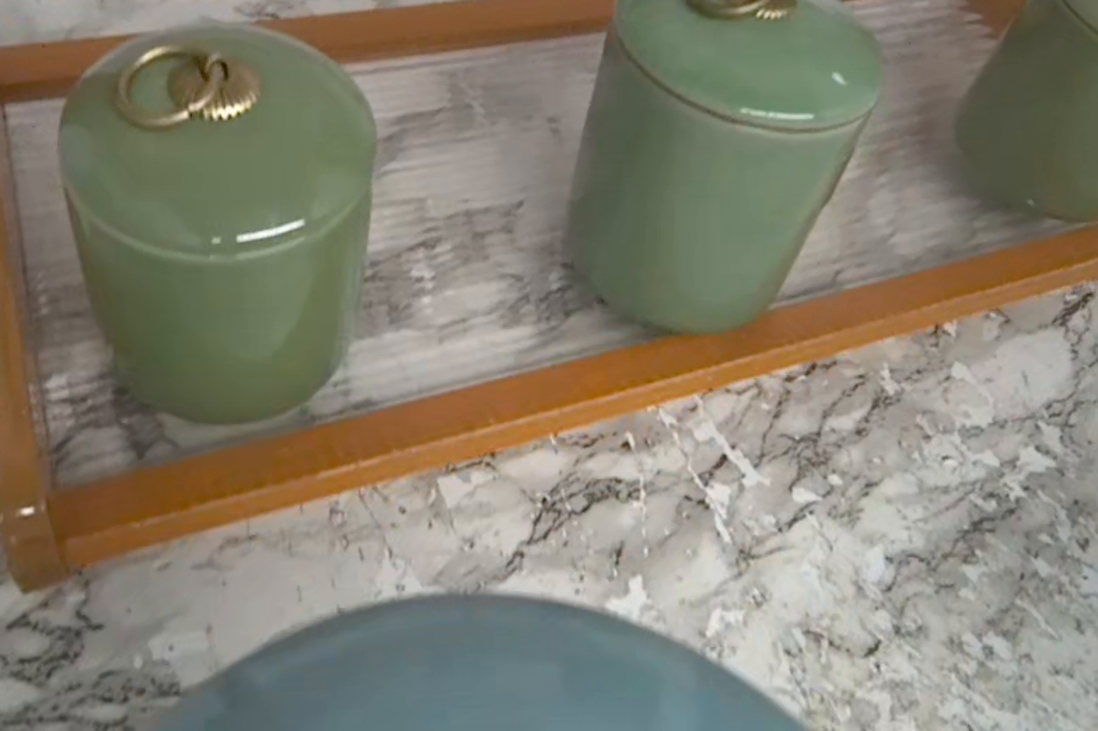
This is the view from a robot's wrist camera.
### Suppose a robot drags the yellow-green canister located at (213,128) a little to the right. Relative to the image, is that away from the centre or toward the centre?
toward the centre

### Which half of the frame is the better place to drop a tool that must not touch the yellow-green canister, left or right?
right

